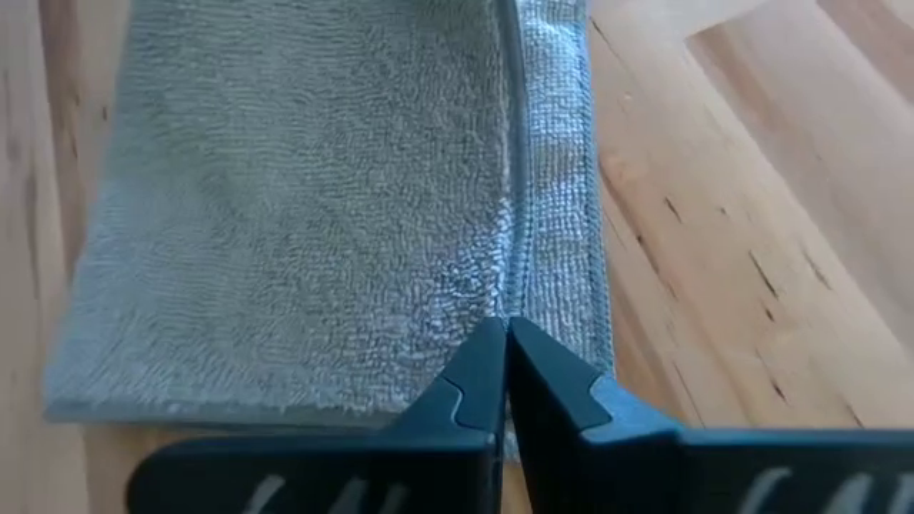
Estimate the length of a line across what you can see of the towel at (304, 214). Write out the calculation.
Physical size: about 17.1 cm
Edge pixels: (93, 214), (599, 214)
Size in pixels = 599 - 93 = 506 px
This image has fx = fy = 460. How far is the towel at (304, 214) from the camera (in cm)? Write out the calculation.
Depth = focal length * physical size / size in pixels = 460 * 17.1 / 506 = 15.5 cm
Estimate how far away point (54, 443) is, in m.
0.139
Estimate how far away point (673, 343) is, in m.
0.125
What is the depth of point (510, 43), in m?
0.155
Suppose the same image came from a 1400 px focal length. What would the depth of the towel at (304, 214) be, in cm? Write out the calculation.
Depth = focal length * physical size / size in pixels = 1400 * 17.1 / 506 = 47.3 cm
